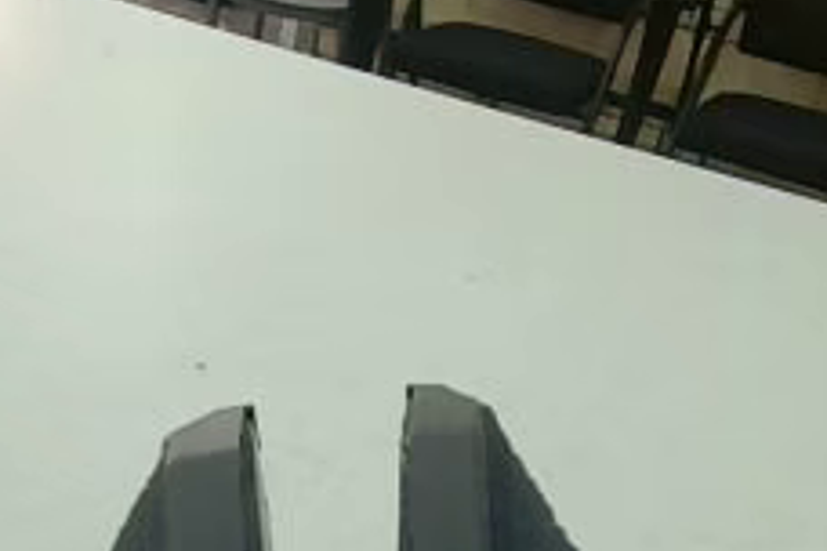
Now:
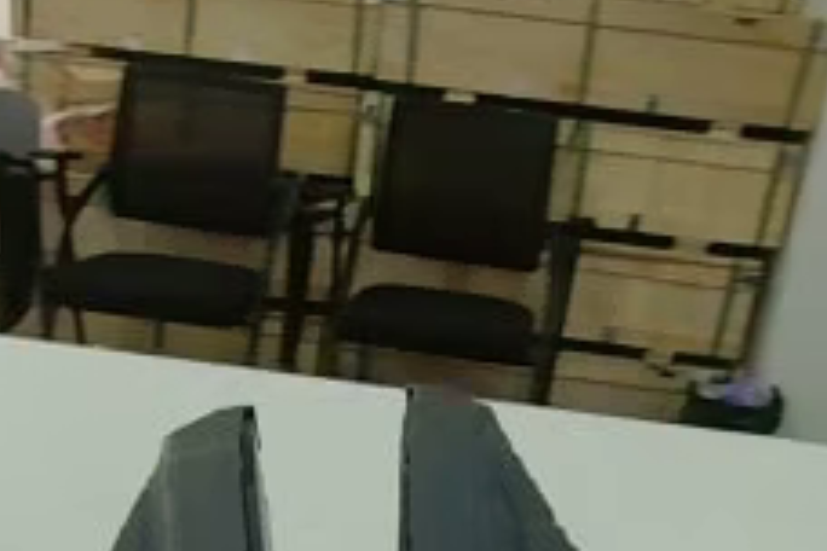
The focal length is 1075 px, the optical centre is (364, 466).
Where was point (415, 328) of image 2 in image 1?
[766, 146]
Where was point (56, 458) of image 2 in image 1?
[363, 180]
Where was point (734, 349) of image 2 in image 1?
out of view
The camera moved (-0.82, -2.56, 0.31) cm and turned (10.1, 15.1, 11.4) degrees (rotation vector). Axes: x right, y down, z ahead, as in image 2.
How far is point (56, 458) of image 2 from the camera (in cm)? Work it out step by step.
Match in image 1: (363, 180)
Lens distortion: small
With the camera's turn undone = (363, 180) rotated by (-10.1, -15.1, -11.4) degrees = (39, 402)
Disparity in y = 402 - 458 = -56 px
Pixels from centre = 402 - 466 = -64 px
Depth = (focal length * move down - pixels from centre * move ahead) / disparity = (1075 * (-2.56) - (-64) * 0.31) / (-56) = (-2752 - (-19.84)) / (-56) = -2732.16 / (-56) = 48.8 cm
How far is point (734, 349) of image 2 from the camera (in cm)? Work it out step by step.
Match in image 1: out of view, so can't triangulate
Estimated depth ≈ 267.2 cm
